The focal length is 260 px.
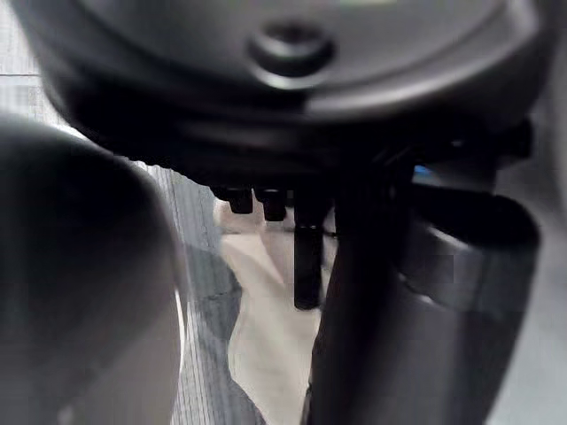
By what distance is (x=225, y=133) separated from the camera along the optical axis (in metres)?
0.05

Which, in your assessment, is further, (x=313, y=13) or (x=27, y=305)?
(x=27, y=305)

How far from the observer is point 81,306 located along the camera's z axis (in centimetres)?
8.0

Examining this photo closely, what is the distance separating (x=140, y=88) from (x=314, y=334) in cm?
11.2

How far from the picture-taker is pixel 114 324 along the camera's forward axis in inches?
3.68

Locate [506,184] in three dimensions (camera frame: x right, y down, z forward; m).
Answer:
(0.051, -0.010, 0.063)

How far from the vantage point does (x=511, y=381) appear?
64mm

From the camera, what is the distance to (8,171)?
109 millimetres

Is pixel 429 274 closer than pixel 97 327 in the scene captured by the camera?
Yes

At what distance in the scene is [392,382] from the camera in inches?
1.88

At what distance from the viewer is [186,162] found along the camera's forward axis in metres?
0.06

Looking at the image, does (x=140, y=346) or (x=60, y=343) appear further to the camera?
(x=140, y=346)

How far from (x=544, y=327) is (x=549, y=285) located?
0.03m

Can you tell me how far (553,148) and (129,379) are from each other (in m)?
0.14

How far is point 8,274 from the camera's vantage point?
0.287 ft

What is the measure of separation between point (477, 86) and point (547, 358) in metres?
0.07

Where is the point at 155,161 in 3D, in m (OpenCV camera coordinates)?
(-0.034, -0.016, 0.064)
